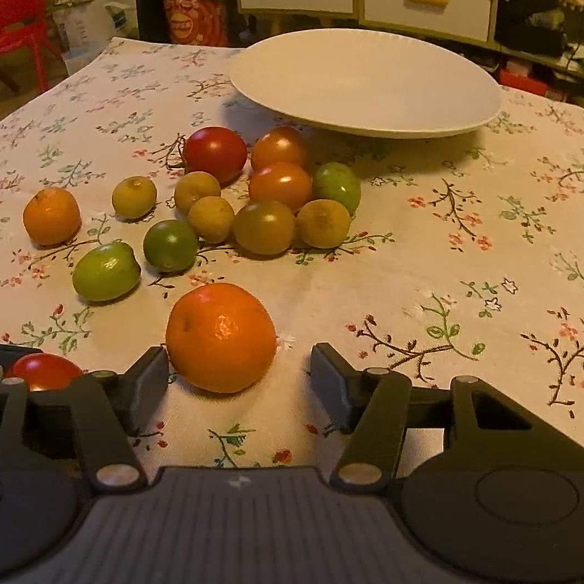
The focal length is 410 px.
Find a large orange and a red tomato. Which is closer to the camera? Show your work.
Large orange: pixel (220, 341), depth ≈ 14.0 cm
Red tomato: pixel (214, 149), depth ≈ 23.9 cm
Compare the depths: 14.0 < 23.9
Answer: large orange
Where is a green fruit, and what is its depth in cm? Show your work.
Pixel: (107, 271)
Edges: (94, 249), (116, 298)
Size in the image = √((116 − 94)² + (298 − 249)²) = 54 px
True size ≈ 2.6 cm
Depth = focal length × true size ÷ size in the image = 410 × 2.6 ÷ 54 = 19.7 cm
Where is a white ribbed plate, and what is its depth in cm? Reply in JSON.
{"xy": [362, 82], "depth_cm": 32.2}
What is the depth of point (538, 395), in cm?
13.0
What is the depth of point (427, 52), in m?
0.308
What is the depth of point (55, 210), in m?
0.224
